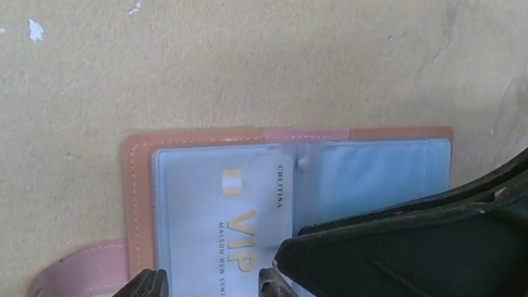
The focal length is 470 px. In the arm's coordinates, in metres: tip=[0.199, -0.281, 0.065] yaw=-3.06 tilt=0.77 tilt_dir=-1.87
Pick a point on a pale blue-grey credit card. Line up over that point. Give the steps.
Pale blue-grey credit card: at (218, 249)
Where the gripper would land: (174, 244)
Offset right in the picture ≈ 0.019 m
Offset up in the picture ≈ -0.004 m
Picture right, in the arm's axes = (cos(yaw), sin(yaw)) = (cos(-3.06), sin(-3.06)) = (-0.997, -0.082)
Picture up, in the arm's axes = (-sin(yaw), cos(yaw)) = (0.082, -0.997)
Move = offset right × picture right + offset up × picture up = 0.019 × (-0.997, -0.082) + (-0.004) × (0.082, -0.997) = (-0.019, 0.002) m
Target = tip + move = (0.199, -0.281) + (-0.019, 0.002) = (0.180, -0.279) m
Distance to move = √((-0.019)² + 0.002²) = 0.019 m
Lined up already (within 0.02 m)? 0.019 < 0.02, so yes
